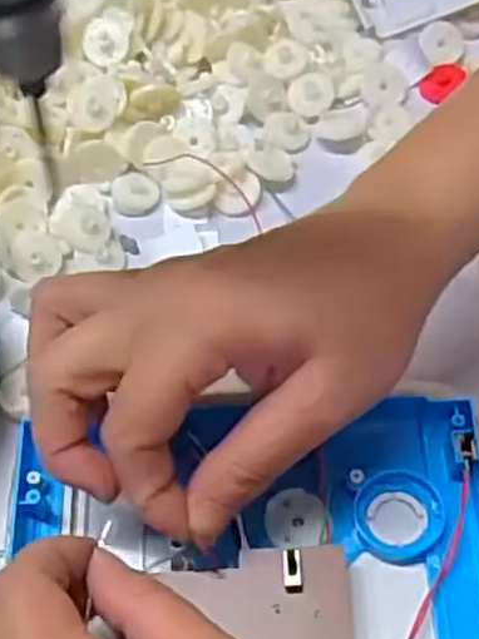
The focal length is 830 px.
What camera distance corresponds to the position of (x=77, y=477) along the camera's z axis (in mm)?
258

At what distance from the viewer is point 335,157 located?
1.396 feet

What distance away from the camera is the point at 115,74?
428 millimetres

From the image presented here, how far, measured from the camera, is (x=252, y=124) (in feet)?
1.438

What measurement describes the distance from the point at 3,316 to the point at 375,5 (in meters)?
0.259

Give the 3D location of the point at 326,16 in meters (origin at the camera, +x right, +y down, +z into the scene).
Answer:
(0.046, -0.159, 0.477)

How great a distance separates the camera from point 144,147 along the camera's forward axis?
1.371 feet

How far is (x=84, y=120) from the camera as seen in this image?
418 mm

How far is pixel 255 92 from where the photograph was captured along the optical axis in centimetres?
43.9

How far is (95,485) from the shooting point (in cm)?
25.8

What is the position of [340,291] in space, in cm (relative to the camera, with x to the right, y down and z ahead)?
(2.9, -0.7, 24.7)

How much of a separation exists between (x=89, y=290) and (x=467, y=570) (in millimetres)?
156

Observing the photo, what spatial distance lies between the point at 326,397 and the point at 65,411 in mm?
80

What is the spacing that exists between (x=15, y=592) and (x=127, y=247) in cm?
22.2

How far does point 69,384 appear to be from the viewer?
25.1 cm

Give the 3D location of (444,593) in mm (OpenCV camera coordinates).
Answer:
(68, 91, 269)
